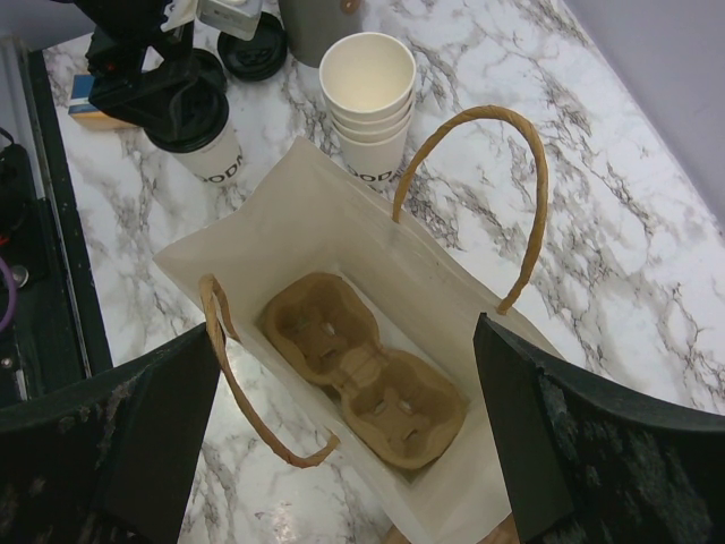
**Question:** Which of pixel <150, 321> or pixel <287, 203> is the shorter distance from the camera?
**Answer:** The closer one is pixel <287, 203>.

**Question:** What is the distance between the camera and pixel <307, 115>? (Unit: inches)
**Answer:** I'd say 22.9 in.

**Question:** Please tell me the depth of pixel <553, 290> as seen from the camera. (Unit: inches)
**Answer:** Maybe 19.7 in.

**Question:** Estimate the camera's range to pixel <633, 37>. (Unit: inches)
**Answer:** Its depth is about 21.3 in.

